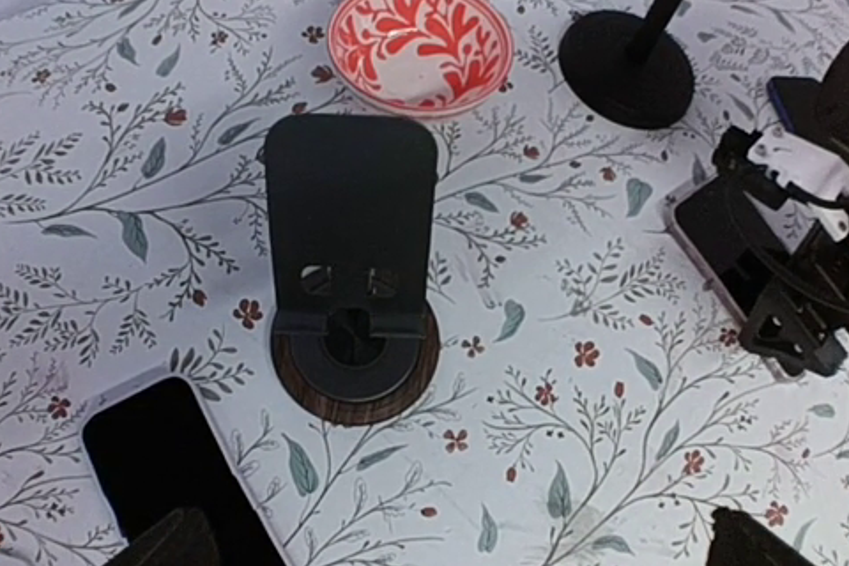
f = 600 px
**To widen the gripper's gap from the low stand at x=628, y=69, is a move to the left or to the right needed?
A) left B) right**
A) left

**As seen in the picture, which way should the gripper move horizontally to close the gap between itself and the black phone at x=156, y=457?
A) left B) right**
A) left

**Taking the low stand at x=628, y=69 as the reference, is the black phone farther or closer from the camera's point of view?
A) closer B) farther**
A) closer

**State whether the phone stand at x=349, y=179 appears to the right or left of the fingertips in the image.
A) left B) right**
A) left

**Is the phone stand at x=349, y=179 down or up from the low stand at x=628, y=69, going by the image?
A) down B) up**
A) down

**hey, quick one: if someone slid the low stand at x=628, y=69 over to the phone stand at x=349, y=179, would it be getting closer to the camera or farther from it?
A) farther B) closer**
B) closer

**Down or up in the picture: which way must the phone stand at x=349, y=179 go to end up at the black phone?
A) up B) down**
B) down

